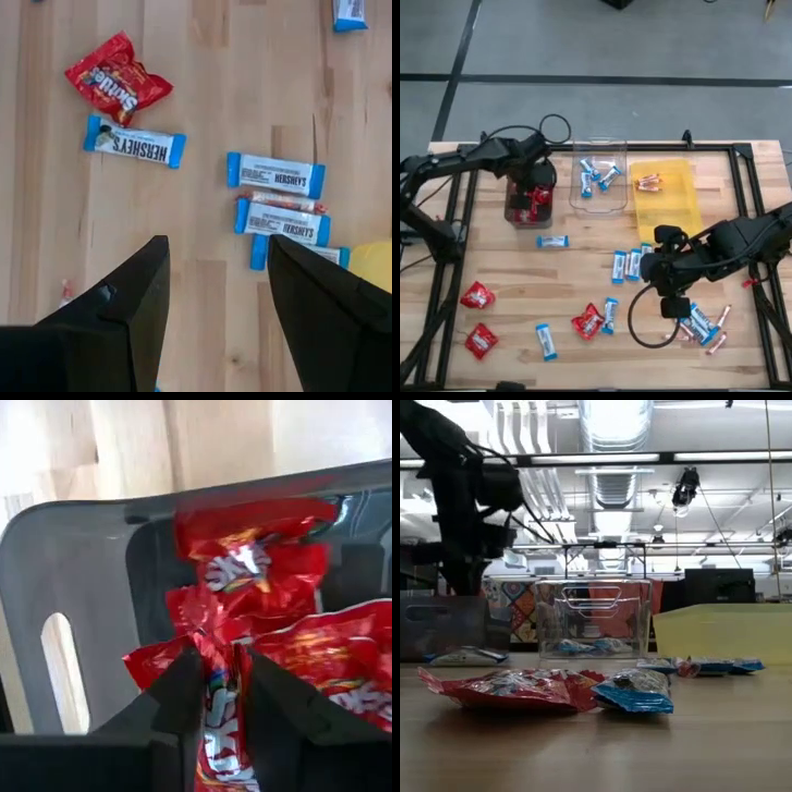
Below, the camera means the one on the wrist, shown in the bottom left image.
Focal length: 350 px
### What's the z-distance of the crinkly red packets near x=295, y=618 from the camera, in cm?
16 cm

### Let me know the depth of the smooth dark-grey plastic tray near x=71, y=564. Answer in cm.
14 cm

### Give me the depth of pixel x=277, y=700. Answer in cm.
7 cm

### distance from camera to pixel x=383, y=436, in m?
0.15 m

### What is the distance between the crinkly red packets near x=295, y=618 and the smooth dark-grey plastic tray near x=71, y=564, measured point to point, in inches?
4 in

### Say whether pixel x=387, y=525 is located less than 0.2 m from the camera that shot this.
Yes

